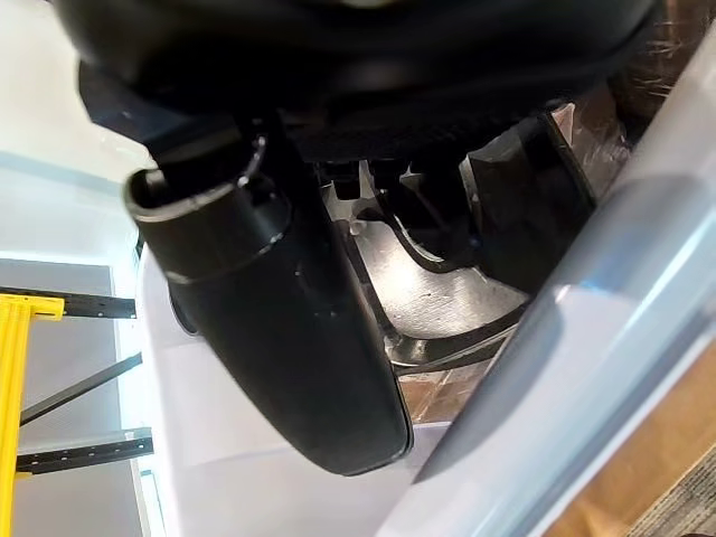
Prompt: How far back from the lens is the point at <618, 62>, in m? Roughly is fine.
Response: 0.05 meters

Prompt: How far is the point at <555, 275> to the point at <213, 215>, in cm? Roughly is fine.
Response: 9 centimeters

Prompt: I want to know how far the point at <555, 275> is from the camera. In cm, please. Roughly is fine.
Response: 10 centimeters

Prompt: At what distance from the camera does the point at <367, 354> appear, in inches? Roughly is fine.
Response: 3 inches

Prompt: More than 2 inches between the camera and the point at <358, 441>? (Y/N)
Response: Y

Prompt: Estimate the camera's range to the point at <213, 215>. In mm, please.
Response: 50 millimeters

